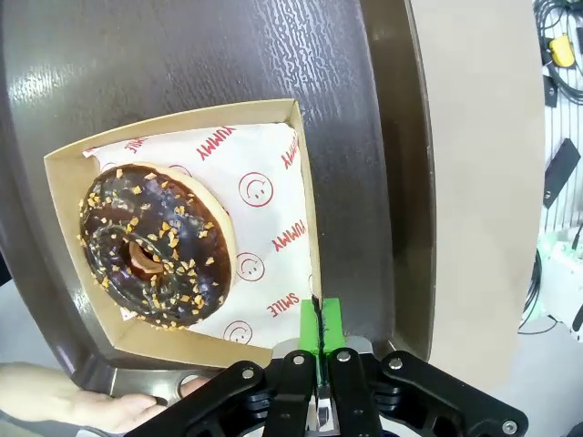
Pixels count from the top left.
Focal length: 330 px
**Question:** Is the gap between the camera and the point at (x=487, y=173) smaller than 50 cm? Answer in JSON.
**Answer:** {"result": true}

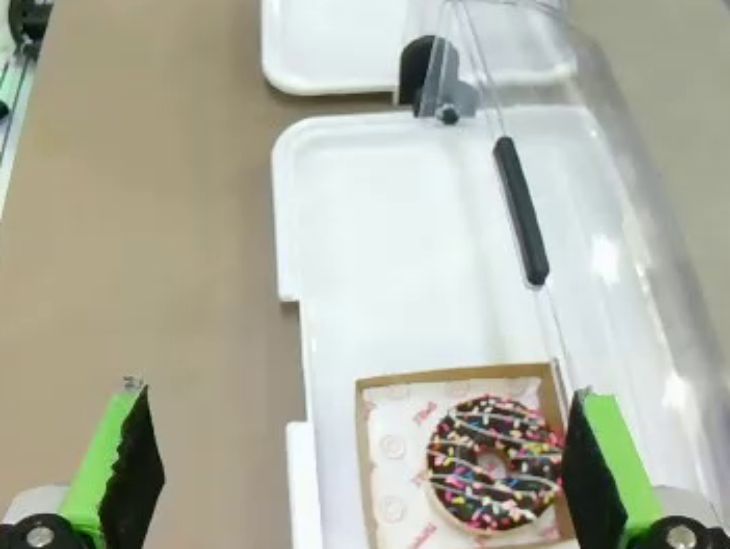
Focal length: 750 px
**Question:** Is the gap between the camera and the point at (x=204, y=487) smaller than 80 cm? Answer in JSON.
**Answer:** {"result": true}

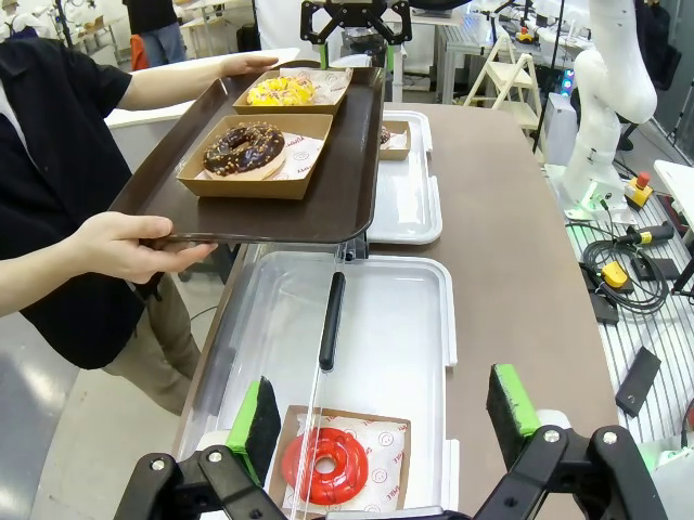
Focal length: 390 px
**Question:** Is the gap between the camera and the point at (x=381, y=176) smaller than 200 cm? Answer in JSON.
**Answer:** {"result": true}

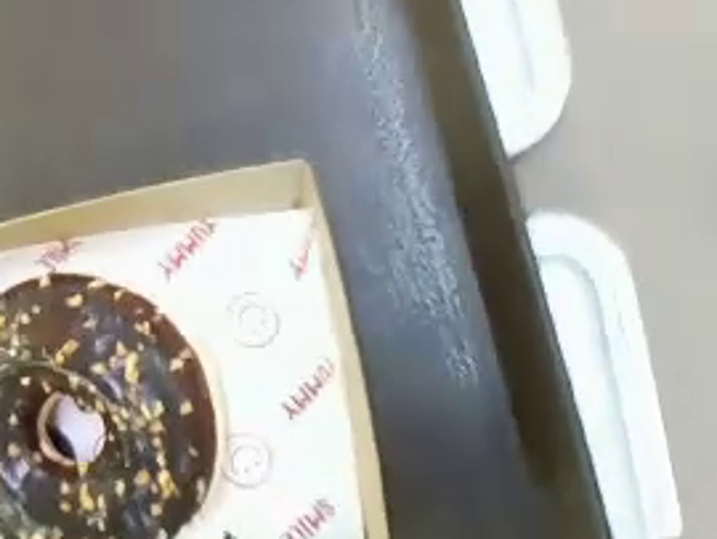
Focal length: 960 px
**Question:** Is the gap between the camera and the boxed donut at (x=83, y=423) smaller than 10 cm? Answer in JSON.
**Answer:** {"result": false}

